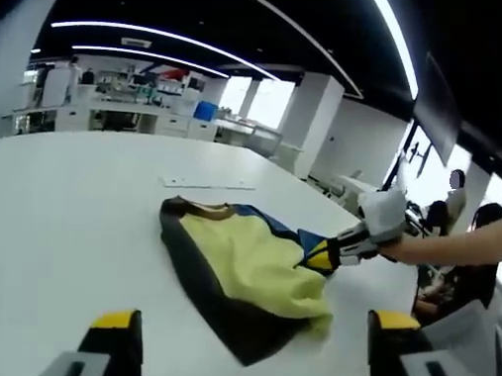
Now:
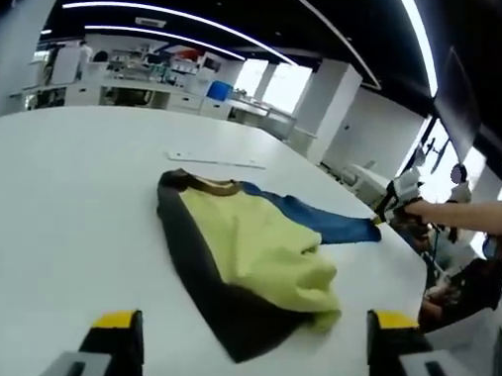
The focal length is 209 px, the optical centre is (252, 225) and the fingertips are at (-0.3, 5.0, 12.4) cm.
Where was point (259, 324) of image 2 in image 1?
[262, 330]
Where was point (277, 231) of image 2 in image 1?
[269, 248]
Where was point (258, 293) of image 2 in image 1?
[258, 304]
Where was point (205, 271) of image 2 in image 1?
[209, 288]
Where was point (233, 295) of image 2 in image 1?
[236, 308]
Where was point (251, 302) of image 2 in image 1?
[253, 313]
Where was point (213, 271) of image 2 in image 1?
[216, 288]
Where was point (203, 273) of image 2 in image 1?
[207, 290]
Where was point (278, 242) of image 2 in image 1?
[271, 259]
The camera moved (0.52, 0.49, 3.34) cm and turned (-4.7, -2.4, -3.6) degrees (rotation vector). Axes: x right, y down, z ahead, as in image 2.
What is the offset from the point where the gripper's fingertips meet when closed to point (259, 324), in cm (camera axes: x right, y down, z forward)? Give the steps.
In image 1: (262, 330)
Lens distortion: too large to triangulate
Estimated depth ≈ 19.7 cm
Right of the camera ≈ 0.7 cm
Down from the camera ≈ 10.1 cm
Offset = (right, down, depth) - fingertips = (0.7, 10.1, 19.7) - (-0.3, 5.0, 12.4) = (1.0, 5.1, 7.3) cm
Between the fingers? no
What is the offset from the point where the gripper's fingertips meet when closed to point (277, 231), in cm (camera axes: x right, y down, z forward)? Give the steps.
In image 1: (269, 248)
Lens distortion: small
With the camera's turn undone = (269, 248) rotated by (4.7, 2.4, 3.6) degrees = (277, 232)
Shift in y = 232 - 231 = 1 px, too small to triangulate
Estimated depth ≈ 34.3 cm
Right of the camera = (x - centre x) * depth / focal length = (277 - 252) * 34.3 / 209 = 4.1 cm
Down from the camera = (y - centre y) * depth / focal length = (231 - 225) * 34.3 / 209 = 1.0 cm
Offset = (right, down, depth) - fingertips = (4.1, 1.0, 34.3) - (-0.3, 5.0, 12.4) = (4.4, -4.0, 21.9) cm
Between the fingers? no
